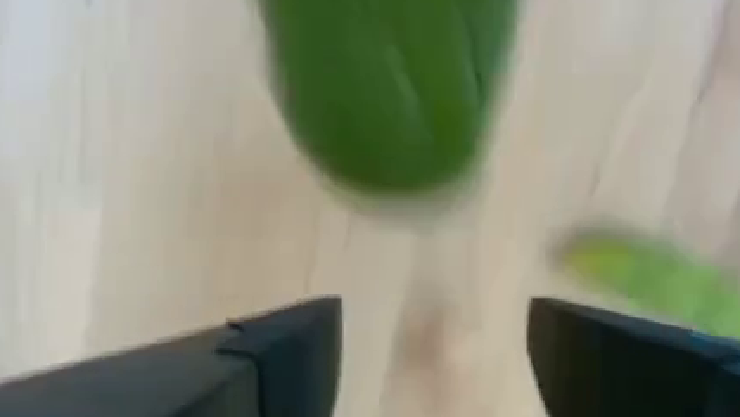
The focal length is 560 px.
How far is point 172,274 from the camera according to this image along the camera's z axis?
25.3cm

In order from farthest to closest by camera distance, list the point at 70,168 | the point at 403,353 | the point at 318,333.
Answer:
the point at 403,353, the point at 70,168, the point at 318,333

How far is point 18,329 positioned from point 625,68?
0.324 m

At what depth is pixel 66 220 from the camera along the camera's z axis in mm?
240

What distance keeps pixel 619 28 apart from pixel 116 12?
25.1 cm

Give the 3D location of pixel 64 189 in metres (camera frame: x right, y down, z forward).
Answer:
(-0.129, -0.008, 0.239)

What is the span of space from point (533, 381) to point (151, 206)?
0.219m

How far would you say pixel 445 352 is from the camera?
0.291m

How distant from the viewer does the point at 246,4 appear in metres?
0.252

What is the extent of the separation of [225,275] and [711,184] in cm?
28.3

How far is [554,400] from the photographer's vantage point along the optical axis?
0.091 meters

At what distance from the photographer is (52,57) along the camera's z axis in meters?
0.234

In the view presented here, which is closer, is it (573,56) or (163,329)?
(163,329)

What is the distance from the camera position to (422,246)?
0.283 metres

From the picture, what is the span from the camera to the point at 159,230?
0.821 ft

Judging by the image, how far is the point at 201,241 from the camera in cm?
25.5

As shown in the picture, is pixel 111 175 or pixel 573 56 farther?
pixel 573 56

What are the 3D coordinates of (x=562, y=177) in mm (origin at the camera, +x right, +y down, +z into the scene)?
(104, -17, 301)

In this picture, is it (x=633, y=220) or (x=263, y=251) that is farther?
(x=633, y=220)

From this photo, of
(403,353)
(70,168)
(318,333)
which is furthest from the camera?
(403,353)

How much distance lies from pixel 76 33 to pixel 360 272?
16.2cm

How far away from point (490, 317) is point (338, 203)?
0.104 meters

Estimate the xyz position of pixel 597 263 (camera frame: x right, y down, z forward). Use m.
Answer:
(0.117, 0.029, 0.284)
